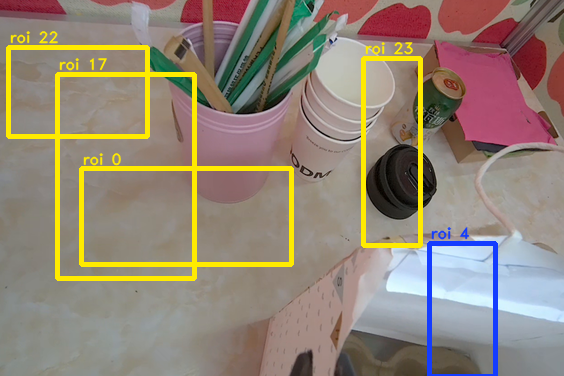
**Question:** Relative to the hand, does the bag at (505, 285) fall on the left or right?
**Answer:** Right

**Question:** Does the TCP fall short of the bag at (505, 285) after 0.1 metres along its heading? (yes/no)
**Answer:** No

